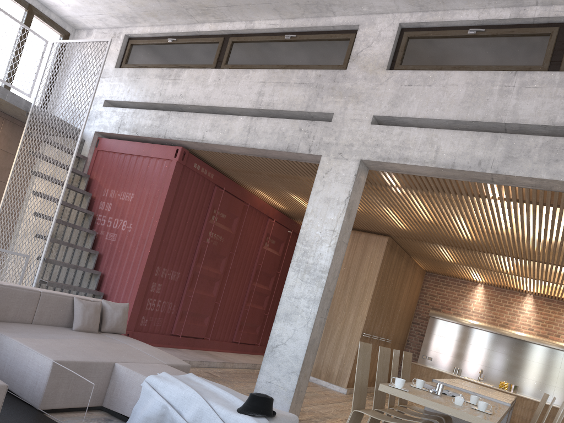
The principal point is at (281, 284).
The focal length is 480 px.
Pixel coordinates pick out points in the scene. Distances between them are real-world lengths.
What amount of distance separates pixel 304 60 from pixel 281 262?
4.92 meters

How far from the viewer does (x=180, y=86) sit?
739cm

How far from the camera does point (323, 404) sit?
757 centimetres

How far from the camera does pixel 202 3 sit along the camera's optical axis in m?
6.88

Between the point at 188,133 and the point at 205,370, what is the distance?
361 centimetres

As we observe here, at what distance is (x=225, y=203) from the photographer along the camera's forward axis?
8.50 metres

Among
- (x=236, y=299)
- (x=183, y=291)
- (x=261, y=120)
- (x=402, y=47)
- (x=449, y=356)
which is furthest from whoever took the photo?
(x=449, y=356)

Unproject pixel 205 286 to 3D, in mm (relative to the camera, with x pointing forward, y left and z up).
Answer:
(8596, 1358, -33)

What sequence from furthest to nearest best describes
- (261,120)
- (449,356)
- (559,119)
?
1. (449,356)
2. (261,120)
3. (559,119)

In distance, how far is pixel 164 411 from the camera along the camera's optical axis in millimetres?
3756

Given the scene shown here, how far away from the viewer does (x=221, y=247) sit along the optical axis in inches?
342

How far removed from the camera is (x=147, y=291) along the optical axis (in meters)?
7.43

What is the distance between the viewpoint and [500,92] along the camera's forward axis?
16.9 feet

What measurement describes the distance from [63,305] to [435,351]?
9.59m

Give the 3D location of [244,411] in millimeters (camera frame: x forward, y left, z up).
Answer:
(3590, 280, -947)

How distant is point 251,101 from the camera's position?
670 cm

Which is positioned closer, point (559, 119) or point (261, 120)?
point (559, 119)

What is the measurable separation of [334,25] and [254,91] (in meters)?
1.33

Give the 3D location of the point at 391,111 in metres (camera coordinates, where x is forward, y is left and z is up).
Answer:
(5.71, -1.29, 2.04)

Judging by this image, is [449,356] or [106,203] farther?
[449,356]

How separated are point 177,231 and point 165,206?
0.52 meters

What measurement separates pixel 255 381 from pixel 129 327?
2193 millimetres

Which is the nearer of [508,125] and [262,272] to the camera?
[508,125]
